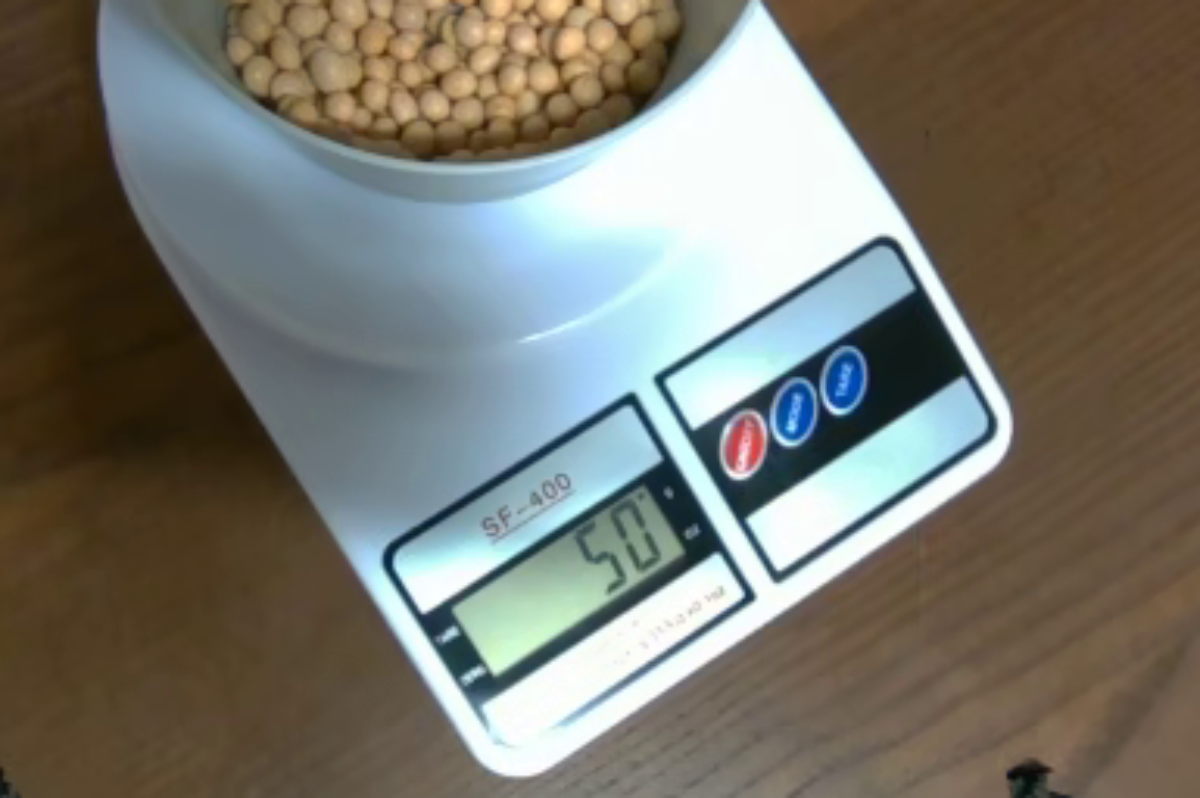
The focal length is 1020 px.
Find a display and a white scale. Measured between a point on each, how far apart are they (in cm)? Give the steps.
Display: pixel (615, 550), depth ≈ 22.7 cm
White scale: pixel (621, 384), depth ≈ 22.8 cm
Offset in the image plane ≈ 3.7 cm
Depth offset = 22.8 - 22.7 = 0.1 cm
Distance = √(offset in the image plane² + depth offset²) = √(3.7² + 0.1²) = 3.7 cm
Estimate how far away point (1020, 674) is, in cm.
25.0
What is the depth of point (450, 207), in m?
0.21
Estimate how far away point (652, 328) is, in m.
0.23
